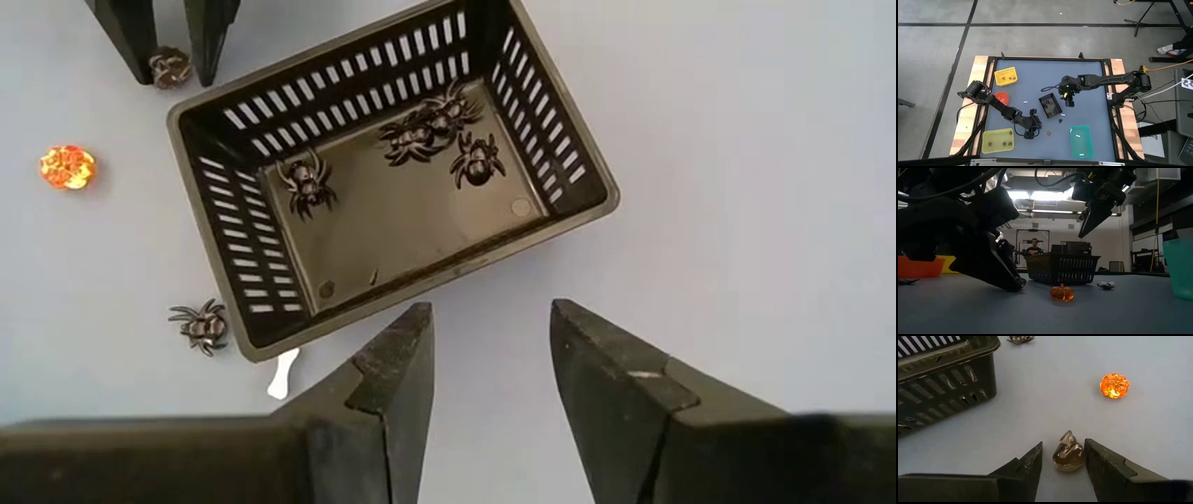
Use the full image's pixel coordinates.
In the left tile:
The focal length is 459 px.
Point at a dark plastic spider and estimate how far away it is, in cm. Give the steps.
Location: (201, 325)
Opposite edges: (196, 310), (205, 354)
Span in pixels = √((205 − 196)² + (354 − 310)²) = 45 px
True span ≈ 2.2 cm
Distance = focal length × true span / span in pixels = 459 × 2.2 / 45 = 22.4 cm
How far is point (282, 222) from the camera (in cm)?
23.2
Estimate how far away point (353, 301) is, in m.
0.221
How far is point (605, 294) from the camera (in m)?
0.220
